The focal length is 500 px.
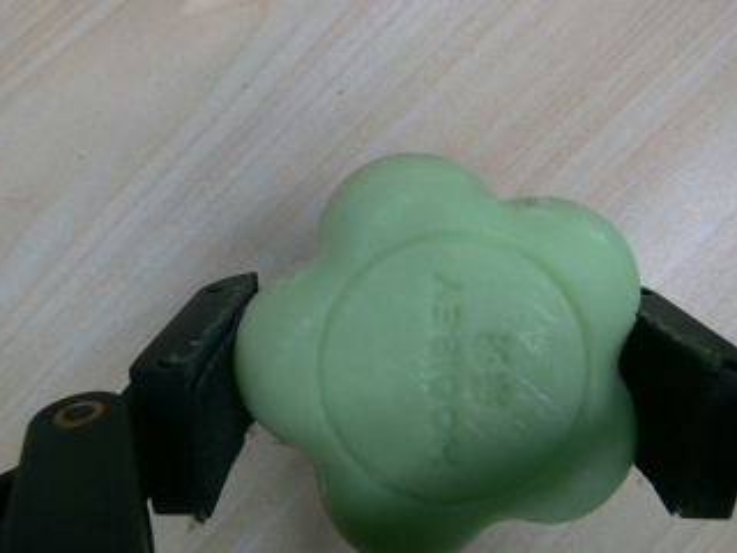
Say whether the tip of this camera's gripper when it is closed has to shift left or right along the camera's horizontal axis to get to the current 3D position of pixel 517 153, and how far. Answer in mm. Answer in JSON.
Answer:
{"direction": "right", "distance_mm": 28}

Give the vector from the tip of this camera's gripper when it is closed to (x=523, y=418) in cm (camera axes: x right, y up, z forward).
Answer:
(1.0, -1.3, -4.2)

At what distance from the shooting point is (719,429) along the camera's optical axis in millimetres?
67

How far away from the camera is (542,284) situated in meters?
0.070

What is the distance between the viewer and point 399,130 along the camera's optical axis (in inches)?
5.24

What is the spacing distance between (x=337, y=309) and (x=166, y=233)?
0.080 meters

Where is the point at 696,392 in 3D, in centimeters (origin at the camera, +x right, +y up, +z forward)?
(4.6, -1.6, 6.9)

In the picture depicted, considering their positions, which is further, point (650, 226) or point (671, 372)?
point (650, 226)

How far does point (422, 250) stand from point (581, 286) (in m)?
0.024

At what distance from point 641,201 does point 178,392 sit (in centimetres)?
12.4

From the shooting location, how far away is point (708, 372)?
0.067 meters

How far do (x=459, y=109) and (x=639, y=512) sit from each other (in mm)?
117

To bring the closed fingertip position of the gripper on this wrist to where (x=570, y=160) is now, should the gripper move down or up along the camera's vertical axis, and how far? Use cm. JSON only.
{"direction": "up", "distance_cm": 3.9}

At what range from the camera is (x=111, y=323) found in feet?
0.431

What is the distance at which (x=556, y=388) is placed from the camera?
0.071 meters

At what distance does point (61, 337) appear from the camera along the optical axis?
0.131 metres

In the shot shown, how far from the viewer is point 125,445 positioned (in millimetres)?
60

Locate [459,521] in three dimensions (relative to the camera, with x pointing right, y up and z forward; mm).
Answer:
(14, -36, 74)

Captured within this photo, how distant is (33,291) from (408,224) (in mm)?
113

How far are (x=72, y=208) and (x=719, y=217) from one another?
173 mm

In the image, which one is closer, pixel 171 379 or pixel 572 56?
pixel 171 379

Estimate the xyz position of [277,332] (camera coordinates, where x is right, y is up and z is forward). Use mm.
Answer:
(-13, -8, 72)

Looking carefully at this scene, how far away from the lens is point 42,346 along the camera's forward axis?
0.430ft

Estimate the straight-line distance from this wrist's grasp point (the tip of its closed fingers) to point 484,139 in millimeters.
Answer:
52

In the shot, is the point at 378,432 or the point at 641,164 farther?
the point at 641,164
